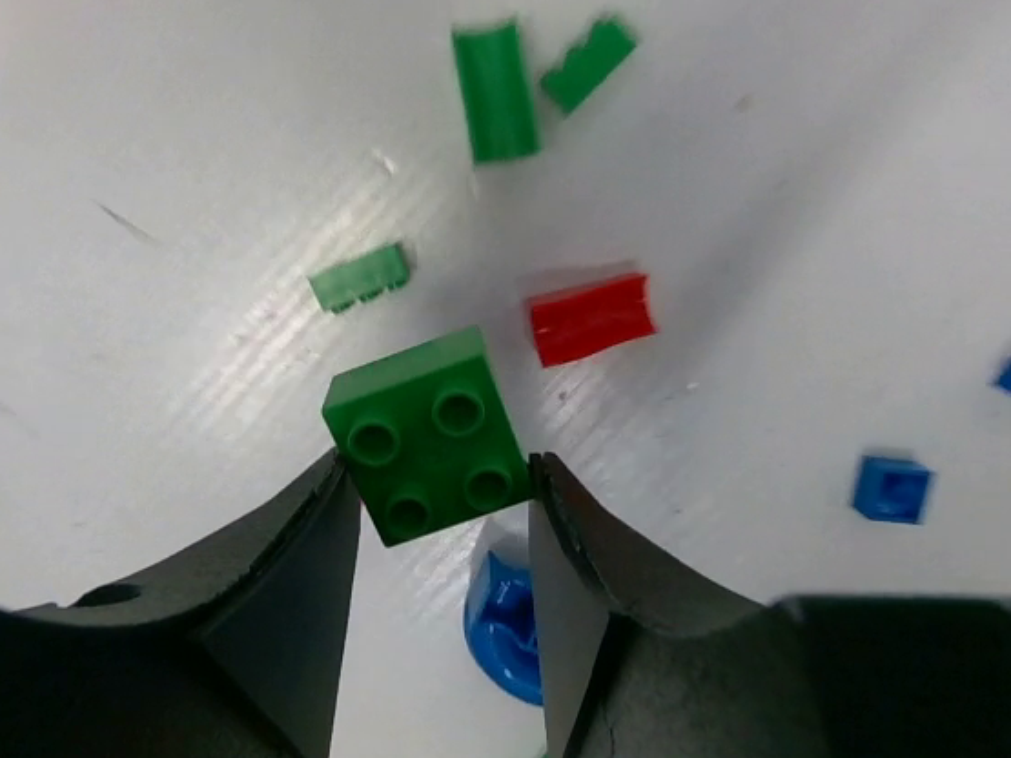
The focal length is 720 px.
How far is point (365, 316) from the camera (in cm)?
19.1
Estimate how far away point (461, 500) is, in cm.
13.0
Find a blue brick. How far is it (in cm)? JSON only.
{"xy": [889, 485], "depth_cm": 19.6}
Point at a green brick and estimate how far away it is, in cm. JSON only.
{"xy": [416, 419], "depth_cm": 12.5}
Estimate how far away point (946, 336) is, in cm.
19.3
